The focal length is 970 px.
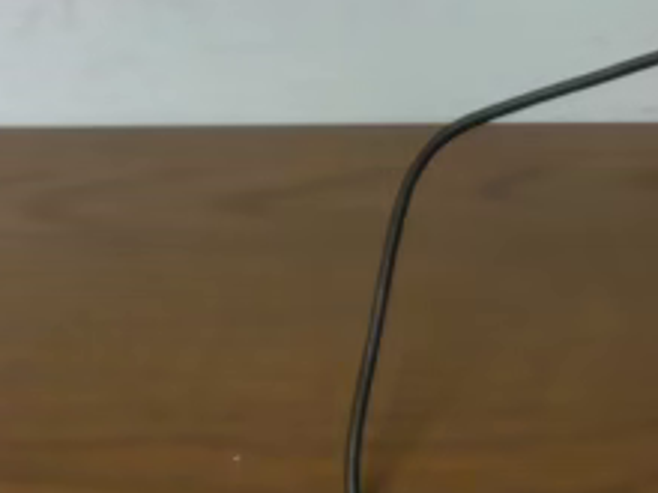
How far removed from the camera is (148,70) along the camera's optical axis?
2.105 feet

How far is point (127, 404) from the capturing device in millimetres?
405

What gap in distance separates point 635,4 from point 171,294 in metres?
0.320

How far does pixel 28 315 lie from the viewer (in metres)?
0.473

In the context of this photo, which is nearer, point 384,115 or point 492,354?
point 492,354

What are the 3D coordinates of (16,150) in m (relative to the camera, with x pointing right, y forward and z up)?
(-0.180, 0.640, 0.056)

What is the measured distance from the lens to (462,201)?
52.6 cm

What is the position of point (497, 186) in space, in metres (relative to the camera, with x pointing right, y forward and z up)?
(0.094, 0.536, 0.033)

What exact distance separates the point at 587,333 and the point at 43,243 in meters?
0.281

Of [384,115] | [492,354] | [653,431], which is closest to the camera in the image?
[653,431]

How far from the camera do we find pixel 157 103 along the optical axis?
65.1cm

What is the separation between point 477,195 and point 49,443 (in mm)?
251

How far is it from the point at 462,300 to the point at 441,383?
0.062 meters

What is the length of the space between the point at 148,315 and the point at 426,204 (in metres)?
0.155

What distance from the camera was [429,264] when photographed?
0.473 metres

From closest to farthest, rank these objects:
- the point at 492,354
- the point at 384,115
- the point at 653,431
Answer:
1. the point at 653,431
2. the point at 492,354
3. the point at 384,115

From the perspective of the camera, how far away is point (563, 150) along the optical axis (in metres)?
0.572

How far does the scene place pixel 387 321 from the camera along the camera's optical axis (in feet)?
1.432

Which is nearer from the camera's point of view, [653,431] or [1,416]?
[653,431]

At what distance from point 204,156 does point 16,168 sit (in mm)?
105

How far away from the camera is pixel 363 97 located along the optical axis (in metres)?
0.629

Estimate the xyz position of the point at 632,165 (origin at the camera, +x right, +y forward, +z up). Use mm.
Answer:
(175, 543, 47)
